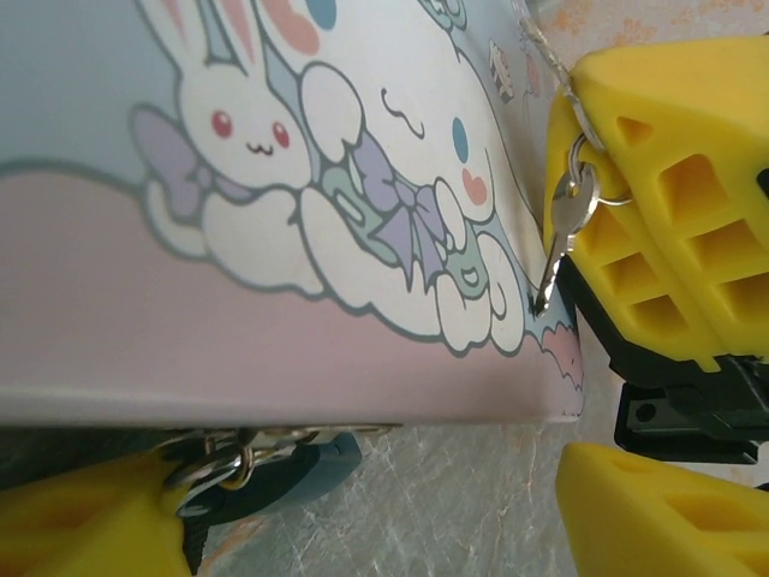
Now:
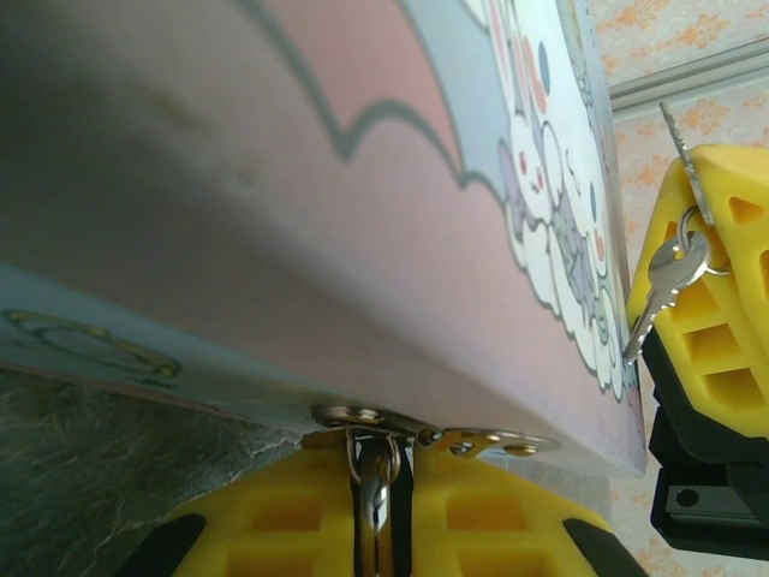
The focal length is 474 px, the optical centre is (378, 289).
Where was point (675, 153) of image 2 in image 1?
[647, 12]
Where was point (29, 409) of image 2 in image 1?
out of view
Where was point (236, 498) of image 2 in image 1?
on the gripper
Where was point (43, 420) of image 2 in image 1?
out of view
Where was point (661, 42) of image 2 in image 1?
out of view
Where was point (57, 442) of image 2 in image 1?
out of view
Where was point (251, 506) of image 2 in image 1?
on the gripper
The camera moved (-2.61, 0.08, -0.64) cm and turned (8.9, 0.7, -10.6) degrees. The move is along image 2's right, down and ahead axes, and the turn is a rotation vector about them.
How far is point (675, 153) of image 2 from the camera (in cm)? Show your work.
In image 1: (647, 12)
Lens distortion: small
With the camera's turn undone = (647, 12) rotated by (-8.9, -0.7, 10.6) degrees = (659, 152)
Disparity in x = 659 - 675 = -16 px
Pixels from centre = 659 - 378 = 281 px
Depth = (focal length * move right - pixels from centre * move ahead) / disparity = (474 * (-2.61) - 281 * (-0.64)) / (-16) = (-1237.14 - (-179.84)) / (-16) = -1057.3 / (-16) = 66.1 cm
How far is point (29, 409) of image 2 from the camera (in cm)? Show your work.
In image 1: out of view, so can't triangulate
Depth by eye ~ 7.1 cm
